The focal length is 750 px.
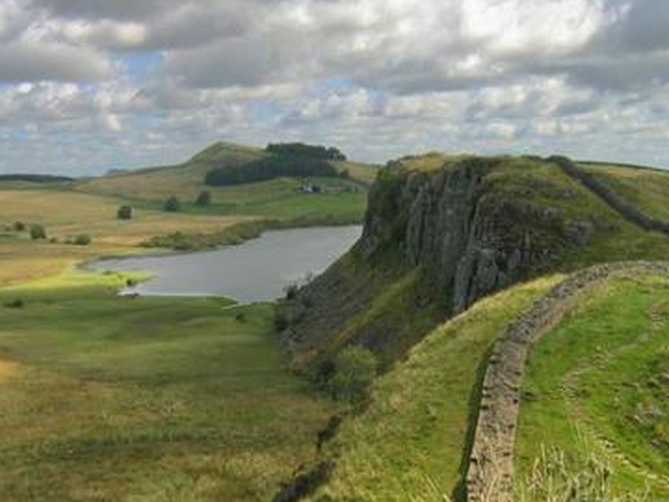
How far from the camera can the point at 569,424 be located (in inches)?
1045

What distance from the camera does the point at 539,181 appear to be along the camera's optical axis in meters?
79.3

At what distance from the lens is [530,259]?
6774cm

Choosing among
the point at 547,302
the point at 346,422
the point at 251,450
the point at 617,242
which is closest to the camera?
the point at 346,422

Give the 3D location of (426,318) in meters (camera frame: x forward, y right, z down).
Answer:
(76.46, 9.36, 6.98)

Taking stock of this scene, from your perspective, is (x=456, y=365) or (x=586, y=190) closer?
(x=456, y=365)

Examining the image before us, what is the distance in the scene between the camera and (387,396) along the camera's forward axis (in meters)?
31.6

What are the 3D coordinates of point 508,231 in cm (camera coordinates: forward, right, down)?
(7178, 1650, -177)

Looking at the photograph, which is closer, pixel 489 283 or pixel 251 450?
pixel 251 450

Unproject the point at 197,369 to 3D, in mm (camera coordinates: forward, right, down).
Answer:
(76341, -13967, 12138)

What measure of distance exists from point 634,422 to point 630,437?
1119mm

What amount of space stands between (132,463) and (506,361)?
26.1 metres

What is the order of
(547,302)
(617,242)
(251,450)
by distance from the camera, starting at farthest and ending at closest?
(617,242), (251,450), (547,302)

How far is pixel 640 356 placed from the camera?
3101cm

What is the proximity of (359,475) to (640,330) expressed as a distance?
1609 cm

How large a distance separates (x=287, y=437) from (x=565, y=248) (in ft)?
105

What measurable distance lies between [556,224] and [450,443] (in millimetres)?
48366

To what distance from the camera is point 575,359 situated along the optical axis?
3150cm

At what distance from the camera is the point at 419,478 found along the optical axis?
944 inches

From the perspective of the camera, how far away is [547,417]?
27140 mm

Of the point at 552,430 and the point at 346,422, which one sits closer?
the point at 552,430

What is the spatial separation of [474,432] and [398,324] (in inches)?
2073

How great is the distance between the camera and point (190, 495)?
40.0 metres
